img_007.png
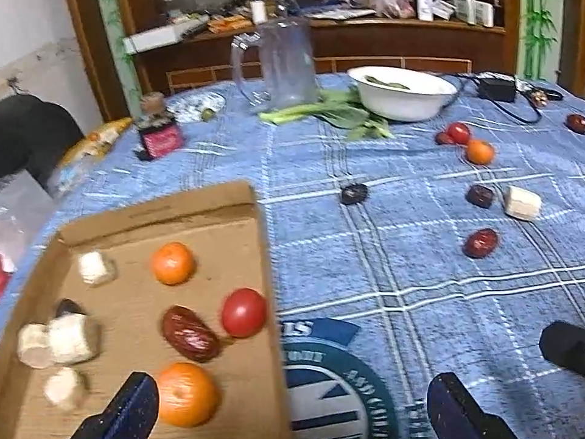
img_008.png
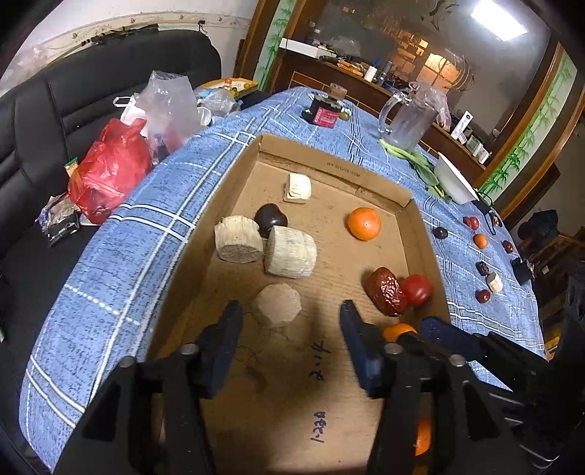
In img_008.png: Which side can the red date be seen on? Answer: Right.
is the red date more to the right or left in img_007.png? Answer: Left.
